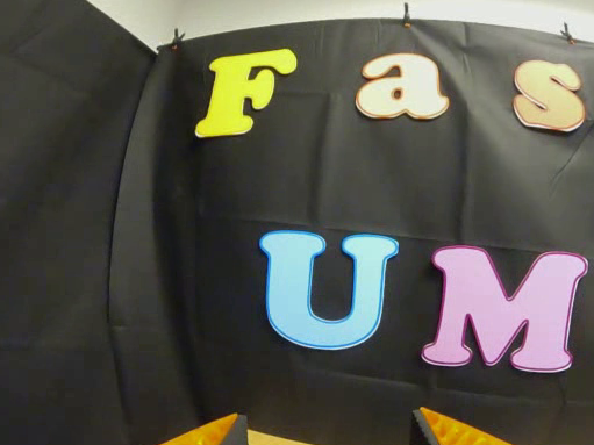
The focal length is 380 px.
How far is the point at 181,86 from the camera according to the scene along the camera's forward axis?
114.2 cm

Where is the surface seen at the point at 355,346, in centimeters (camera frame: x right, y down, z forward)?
(13.6, 33.3, 82.8)

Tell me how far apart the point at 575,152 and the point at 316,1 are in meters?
1.022

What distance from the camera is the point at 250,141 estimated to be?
1008mm

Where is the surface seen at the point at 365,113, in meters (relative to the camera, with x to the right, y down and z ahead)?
(0.169, -0.320, 0.904)

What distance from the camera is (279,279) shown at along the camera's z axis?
0.912m

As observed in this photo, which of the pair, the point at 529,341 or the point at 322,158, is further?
the point at 322,158

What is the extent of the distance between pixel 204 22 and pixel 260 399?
154.1 cm

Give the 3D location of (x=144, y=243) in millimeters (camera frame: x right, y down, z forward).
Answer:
(-433, 59, 995)

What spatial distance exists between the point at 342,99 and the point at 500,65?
439mm

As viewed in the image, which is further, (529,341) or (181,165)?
(181,165)

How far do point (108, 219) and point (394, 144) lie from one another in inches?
31.60

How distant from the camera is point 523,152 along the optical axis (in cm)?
74.1

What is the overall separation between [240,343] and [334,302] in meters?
0.297

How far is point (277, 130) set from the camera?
98.4 centimetres

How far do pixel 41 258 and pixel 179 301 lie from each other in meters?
0.423

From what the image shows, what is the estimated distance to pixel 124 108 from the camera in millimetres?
1031

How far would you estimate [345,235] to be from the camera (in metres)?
0.873

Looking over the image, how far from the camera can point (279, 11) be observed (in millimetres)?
1170

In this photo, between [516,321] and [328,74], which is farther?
[328,74]

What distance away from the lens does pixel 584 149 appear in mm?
682
